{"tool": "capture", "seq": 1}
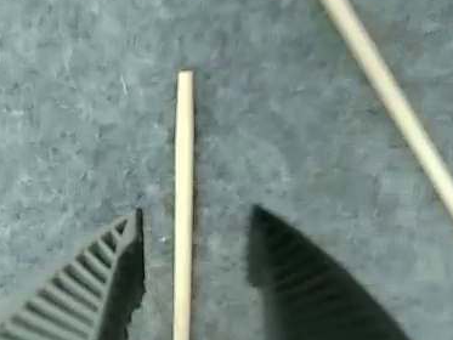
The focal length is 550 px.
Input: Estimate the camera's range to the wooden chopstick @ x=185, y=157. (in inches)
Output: Its depth is about 7.0 inches.
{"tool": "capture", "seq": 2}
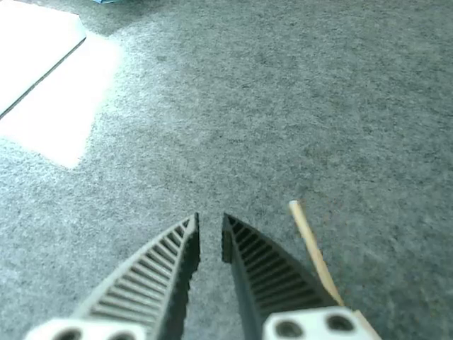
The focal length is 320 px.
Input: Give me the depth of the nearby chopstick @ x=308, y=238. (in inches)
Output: I'd say 7.6 inches.
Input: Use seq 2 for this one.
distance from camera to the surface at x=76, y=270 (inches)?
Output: 7.4 inches, roughly.
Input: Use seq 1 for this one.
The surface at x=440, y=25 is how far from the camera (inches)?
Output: About 7.2 inches from the camera.
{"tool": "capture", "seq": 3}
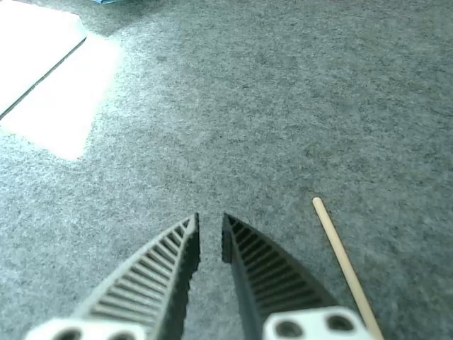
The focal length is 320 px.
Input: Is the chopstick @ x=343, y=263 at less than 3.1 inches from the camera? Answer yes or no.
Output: No.
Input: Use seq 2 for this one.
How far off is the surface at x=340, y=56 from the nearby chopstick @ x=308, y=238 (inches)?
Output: 7.1 inches
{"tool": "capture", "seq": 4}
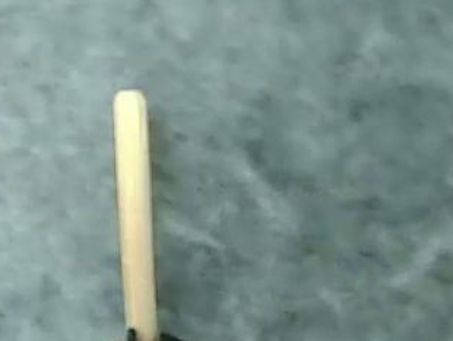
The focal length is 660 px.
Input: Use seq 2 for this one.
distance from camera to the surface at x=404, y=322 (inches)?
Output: That's 6.5 inches.
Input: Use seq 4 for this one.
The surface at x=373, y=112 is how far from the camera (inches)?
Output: It's roughly 4.8 inches from the lens.
